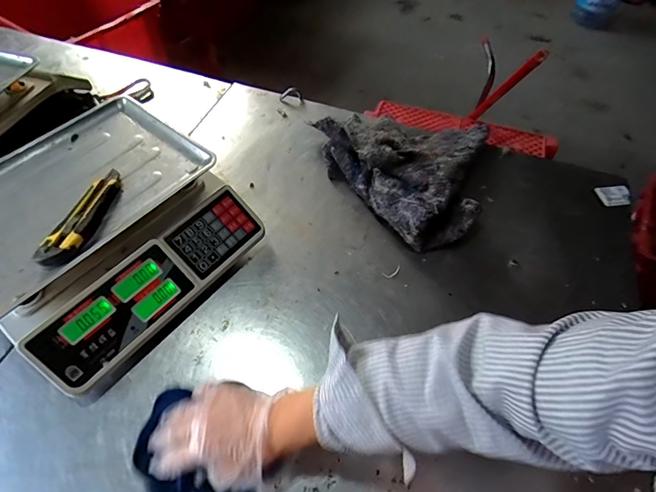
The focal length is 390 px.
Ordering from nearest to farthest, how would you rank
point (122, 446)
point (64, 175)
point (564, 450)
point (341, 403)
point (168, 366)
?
point (564, 450) < point (341, 403) < point (122, 446) < point (168, 366) < point (64, 175)

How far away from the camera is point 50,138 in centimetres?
57.8

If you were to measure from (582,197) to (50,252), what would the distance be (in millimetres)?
817

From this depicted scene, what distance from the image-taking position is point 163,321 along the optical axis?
0.512m

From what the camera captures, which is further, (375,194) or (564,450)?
(375,194)

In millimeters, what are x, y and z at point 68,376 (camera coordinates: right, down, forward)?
(-304, 153, 452)

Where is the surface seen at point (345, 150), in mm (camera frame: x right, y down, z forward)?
(31, -168, 678)

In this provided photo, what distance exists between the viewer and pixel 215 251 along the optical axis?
55.1 cm

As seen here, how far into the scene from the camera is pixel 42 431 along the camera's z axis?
0.458 m

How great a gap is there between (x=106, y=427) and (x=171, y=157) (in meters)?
0.363

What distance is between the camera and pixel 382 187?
0.617m

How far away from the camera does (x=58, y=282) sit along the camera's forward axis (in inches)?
18.93

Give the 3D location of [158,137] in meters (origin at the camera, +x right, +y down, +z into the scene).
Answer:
(-0.256, -0.164, 0.582)

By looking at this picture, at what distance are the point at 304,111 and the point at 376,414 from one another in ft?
2.032

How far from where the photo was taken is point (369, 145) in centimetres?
60.5

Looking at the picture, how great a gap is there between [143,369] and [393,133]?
53.2 cm

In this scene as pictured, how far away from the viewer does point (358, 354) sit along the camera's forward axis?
382mm

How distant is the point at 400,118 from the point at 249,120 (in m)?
0.573

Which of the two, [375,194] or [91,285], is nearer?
[91,285]

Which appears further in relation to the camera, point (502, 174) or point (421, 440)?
point (502, 174)

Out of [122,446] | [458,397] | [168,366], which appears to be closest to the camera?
[458,397]

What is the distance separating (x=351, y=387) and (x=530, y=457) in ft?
0.487

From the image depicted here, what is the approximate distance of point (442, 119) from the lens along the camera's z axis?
114.4 centimetres
